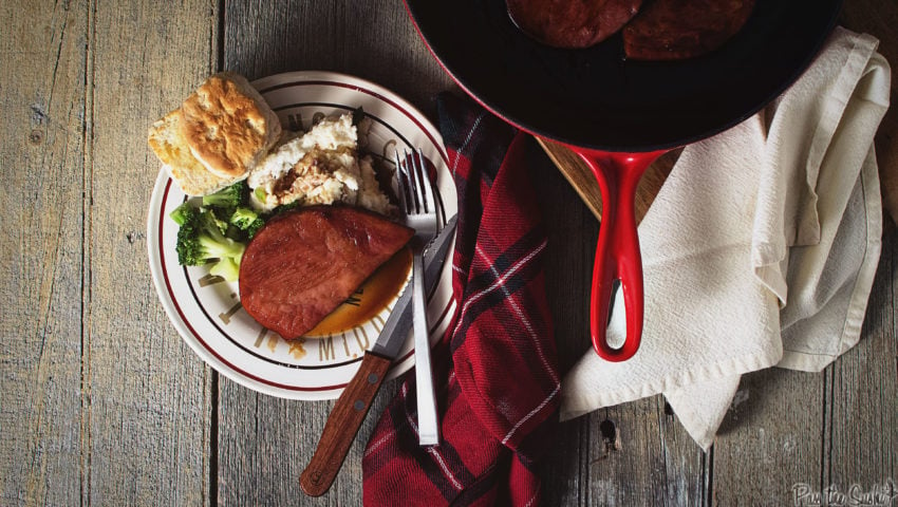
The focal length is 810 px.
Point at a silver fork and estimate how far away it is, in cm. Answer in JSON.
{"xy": [425, 233], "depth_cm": 57.4}
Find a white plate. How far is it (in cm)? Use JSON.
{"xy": [220, 300], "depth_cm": 57.9}
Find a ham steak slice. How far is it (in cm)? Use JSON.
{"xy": [313, 263], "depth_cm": 57.8}
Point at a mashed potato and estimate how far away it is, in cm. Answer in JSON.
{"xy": [319, 170], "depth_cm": 55.8}
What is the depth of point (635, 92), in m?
0.49
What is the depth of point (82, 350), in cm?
61.7
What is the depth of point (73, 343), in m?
0.62
